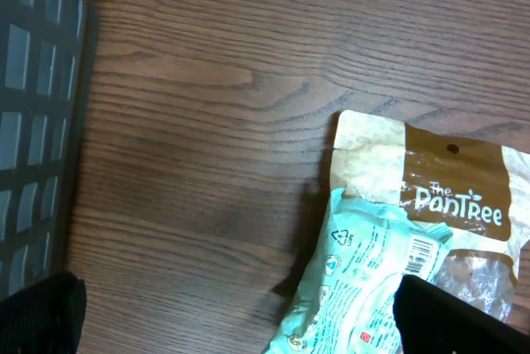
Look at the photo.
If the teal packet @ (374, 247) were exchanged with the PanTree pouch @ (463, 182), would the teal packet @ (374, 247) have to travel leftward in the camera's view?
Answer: no
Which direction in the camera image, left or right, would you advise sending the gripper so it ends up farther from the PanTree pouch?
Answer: left
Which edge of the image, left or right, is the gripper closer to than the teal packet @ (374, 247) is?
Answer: left
